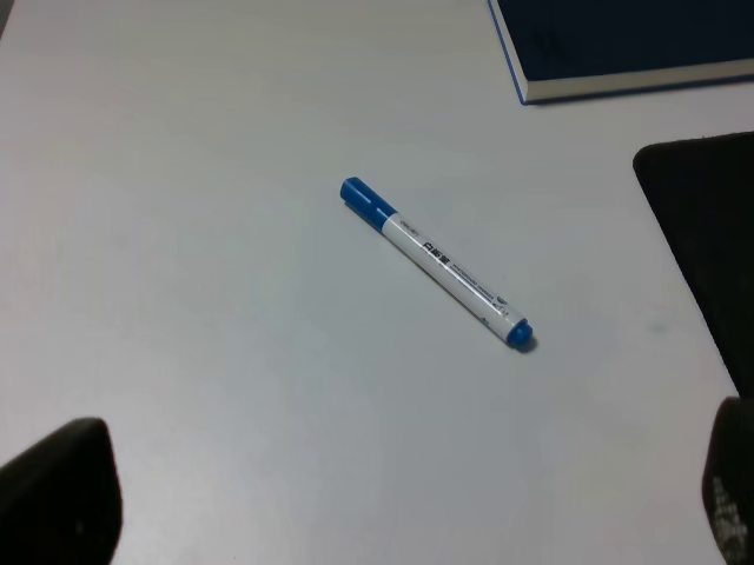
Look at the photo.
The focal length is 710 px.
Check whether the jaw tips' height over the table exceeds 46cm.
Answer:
no
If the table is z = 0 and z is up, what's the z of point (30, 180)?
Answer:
0.0cm
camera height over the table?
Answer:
33.2cm
